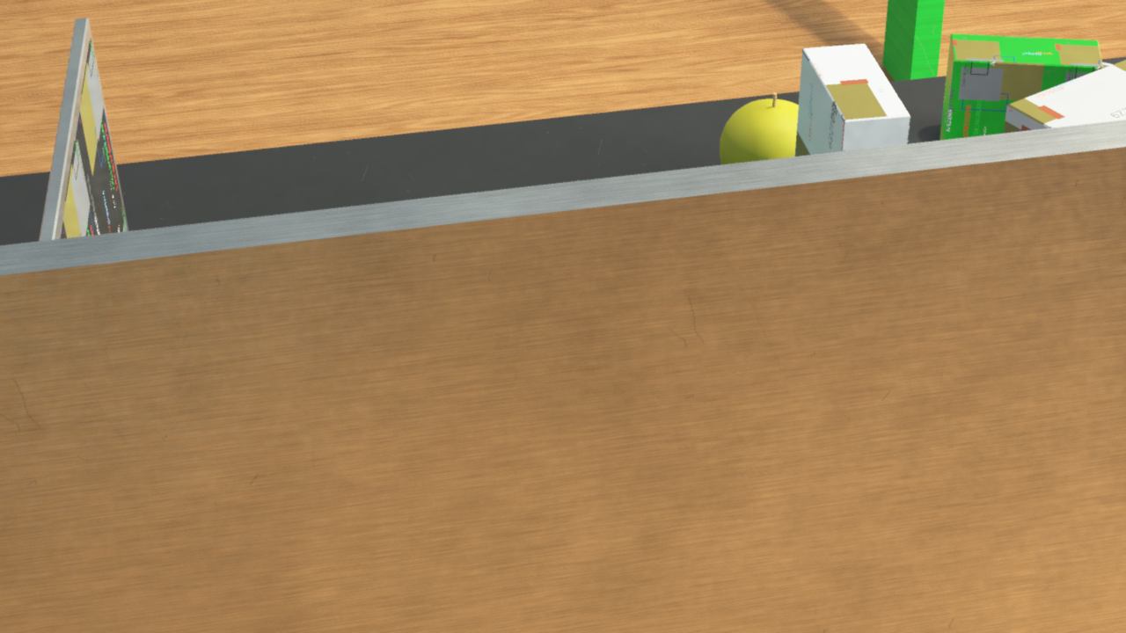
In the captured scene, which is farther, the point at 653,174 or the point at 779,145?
the point at 779,145

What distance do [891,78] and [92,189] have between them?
196.4cm

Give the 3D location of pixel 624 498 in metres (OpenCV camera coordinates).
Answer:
(0.024, 0.071, 1.091)

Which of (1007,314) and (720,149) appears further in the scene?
(720,149)

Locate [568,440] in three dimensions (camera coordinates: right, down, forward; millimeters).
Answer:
(2, 48, 1069)

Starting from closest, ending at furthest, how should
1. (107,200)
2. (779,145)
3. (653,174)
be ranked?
(653,174), (107,200), (779,145)

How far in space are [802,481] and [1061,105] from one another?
42.5cm

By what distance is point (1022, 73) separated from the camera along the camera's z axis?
172.4 centimetres

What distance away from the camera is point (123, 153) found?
323.1cm

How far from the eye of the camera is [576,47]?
3474 millimetres

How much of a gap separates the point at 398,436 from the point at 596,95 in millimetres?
2344

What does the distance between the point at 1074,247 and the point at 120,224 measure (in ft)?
2.504

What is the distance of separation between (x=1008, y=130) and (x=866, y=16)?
2122 mm

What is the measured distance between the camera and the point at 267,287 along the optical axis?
999mm

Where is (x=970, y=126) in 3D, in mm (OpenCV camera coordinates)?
(255, -119, 1746)

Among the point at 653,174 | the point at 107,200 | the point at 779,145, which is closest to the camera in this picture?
the point at 653,174

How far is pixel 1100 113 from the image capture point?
145.1cm

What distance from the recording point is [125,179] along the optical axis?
1.923 meters

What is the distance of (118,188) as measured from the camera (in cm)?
169.3

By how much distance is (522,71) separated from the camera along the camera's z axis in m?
3.418

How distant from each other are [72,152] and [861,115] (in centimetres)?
45.9

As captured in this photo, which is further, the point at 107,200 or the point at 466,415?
the point at 107,200

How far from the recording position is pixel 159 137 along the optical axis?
3264 mm
